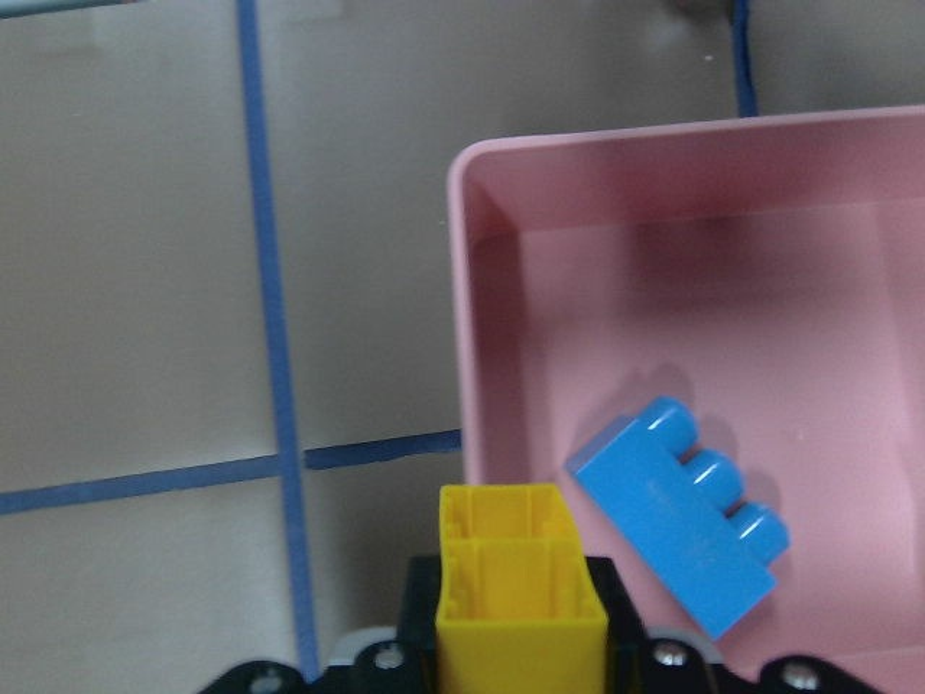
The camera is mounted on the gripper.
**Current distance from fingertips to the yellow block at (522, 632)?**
~4.2 cm

